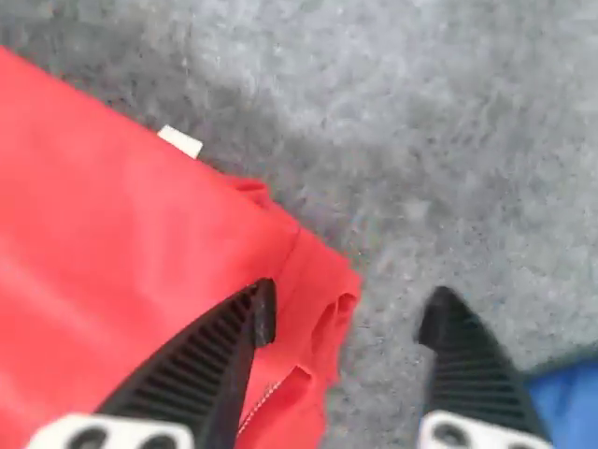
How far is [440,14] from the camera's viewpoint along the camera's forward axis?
0.16 meters

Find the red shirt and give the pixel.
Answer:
(122,253)

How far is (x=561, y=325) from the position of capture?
19.3 cm

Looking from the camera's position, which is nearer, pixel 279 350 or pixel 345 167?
pixel 279 350

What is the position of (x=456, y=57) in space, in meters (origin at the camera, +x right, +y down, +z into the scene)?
(0.057, -0.064, 0.162)

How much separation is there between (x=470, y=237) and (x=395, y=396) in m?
0.08

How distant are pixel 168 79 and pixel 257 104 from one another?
3.3 centimetres

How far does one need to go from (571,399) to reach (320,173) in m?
0.15

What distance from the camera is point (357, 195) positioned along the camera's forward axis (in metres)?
0.17

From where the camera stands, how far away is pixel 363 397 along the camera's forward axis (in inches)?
7.52

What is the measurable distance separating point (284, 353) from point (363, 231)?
2.41 inches

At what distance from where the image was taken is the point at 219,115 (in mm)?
158

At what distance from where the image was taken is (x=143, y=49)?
0.496 feet

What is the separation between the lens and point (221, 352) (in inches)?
3.92

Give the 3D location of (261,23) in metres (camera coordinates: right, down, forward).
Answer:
(-0.017, -0.073, 0.153)

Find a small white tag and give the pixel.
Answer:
(179,142)

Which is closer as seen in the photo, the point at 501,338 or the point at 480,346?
the point at 480,346

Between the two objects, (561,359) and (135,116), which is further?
(561,359)

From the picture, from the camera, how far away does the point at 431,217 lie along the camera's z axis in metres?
0.17
